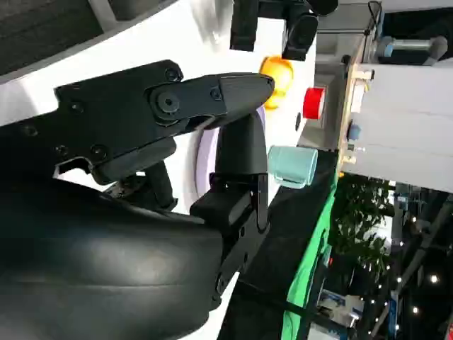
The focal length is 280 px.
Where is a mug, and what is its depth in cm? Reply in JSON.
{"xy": [294, 165], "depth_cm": 57.9}
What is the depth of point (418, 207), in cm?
459.8
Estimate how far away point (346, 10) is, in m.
2.164
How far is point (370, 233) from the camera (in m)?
4.184
